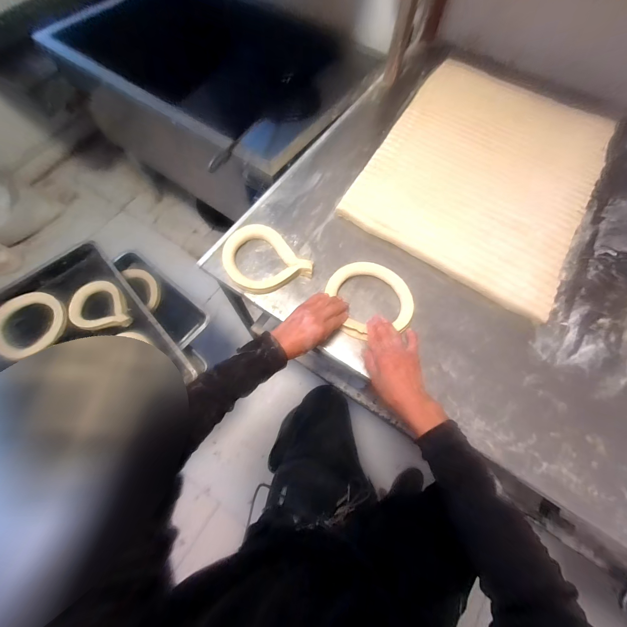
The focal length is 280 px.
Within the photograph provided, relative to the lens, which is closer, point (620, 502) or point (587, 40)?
point (620, 502)

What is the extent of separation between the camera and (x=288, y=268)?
0.575 metres

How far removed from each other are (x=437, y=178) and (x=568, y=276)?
0.362m

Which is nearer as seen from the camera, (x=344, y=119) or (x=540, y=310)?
(x=540, y=310)

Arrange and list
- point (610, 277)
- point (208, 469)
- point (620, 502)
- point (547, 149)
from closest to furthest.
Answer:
point (620, 502) → point (610, 277) → point (547, 149) → point (208, 469)

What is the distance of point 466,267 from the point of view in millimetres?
583

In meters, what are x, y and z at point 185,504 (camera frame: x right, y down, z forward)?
(-0.514, 0.769, 1.132)

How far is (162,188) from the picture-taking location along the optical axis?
5.522ft

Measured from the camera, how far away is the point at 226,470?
1136 mm

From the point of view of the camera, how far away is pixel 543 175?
67.2 centimetres

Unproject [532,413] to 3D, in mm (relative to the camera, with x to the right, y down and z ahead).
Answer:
(385, 176, 494)

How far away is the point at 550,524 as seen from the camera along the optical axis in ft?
2.364

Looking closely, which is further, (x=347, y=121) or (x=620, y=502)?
(x=347, y=121)

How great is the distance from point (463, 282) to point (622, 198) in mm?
519

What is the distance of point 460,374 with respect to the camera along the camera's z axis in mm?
512

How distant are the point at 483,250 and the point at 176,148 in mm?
1126

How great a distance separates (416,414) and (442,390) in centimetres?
10.8

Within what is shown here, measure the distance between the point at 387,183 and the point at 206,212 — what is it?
1208 millimetres

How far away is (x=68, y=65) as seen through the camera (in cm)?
108.2

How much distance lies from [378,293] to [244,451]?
0.952 metres

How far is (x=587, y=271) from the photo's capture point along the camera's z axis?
23.95 inches

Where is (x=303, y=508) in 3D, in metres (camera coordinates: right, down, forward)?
(-0.021, 0.409, 0.590)

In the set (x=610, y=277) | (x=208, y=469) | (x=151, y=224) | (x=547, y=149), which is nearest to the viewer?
(x=610, y=277)
